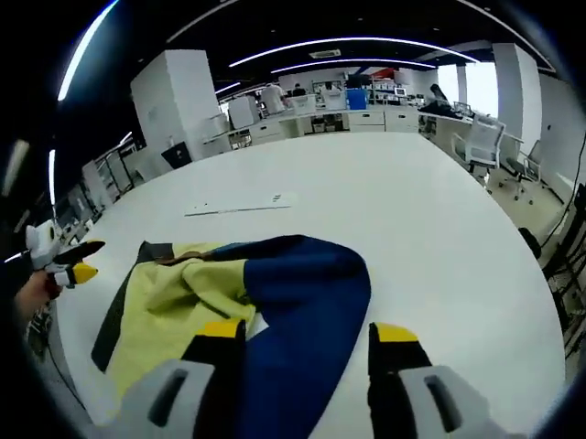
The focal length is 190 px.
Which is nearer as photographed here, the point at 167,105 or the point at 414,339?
the point at 414,339

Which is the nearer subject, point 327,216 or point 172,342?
point 172,342

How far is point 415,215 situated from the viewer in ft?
0.882

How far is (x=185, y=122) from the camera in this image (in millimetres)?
1922

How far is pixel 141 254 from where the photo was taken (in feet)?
0.983

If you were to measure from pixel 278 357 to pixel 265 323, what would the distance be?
1.93 inches

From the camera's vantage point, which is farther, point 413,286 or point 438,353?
point 413,286

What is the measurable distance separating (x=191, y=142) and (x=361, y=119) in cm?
216.2

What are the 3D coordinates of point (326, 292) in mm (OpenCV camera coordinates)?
(23, 58, 180)

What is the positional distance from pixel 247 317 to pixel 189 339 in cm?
8.2

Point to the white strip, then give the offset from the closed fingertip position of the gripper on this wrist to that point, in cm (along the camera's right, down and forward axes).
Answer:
(240, 207), offset (-14.2, -10.9, 26.0)

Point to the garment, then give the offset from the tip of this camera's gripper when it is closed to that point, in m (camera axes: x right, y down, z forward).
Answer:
(247, 292), offset (-0.069, 0.007, 0.061)

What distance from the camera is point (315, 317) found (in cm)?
16.2

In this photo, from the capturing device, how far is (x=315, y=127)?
4.119m

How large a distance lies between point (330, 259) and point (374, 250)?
0.080 metres

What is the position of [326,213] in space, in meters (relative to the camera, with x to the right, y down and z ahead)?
(0.039, -0.032, 0.314)

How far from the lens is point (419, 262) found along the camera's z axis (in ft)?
0.663

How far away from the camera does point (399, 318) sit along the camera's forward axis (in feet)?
0.515

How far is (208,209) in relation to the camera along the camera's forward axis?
413 mm
